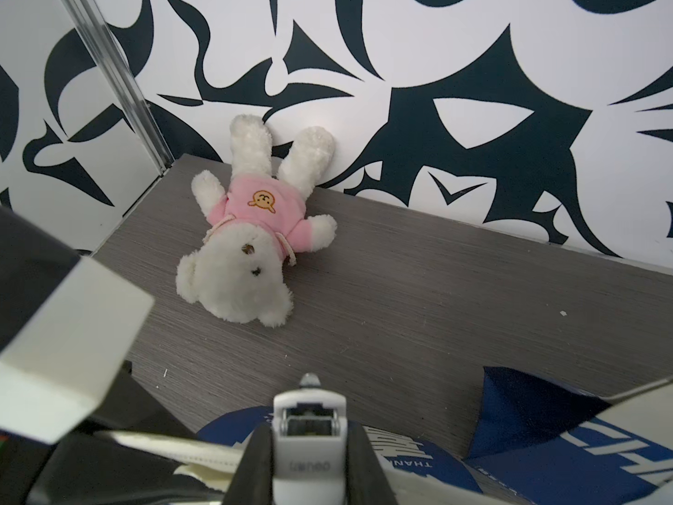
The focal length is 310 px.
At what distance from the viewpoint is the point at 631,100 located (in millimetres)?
356

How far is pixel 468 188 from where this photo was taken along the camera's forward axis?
494 mm

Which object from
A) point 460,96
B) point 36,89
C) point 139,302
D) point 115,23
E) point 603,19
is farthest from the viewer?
point 115,23

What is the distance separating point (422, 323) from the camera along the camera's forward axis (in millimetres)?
423

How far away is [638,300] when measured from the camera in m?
0.433

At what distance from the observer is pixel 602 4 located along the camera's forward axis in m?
0.313

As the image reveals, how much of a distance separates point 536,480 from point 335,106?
465 mm

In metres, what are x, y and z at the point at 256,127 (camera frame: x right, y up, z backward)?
(-0.131, 0.186, -0.497)

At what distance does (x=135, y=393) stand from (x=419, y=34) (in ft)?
1.402

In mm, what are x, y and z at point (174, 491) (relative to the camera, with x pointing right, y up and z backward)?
(-69, -95, -125)

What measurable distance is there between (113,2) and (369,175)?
47.0 cm

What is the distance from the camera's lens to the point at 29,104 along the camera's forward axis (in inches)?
17.58

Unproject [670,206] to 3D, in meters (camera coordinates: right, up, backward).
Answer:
(0.417, 0.052, -0.415)

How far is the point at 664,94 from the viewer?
1.124 feet

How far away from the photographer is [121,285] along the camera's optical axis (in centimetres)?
7.7

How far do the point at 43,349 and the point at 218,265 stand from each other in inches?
12.61

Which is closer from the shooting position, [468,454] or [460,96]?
[468,454]

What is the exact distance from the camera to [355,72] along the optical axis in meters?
0.431

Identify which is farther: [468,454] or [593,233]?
[593,233]

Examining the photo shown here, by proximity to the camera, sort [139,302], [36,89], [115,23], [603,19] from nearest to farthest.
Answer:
[139,302], [603,19], [36,89], [115,23]

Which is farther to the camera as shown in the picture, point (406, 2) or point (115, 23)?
point (115, 23)

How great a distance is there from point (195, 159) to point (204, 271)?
14.31 inches

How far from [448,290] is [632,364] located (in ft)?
0.712
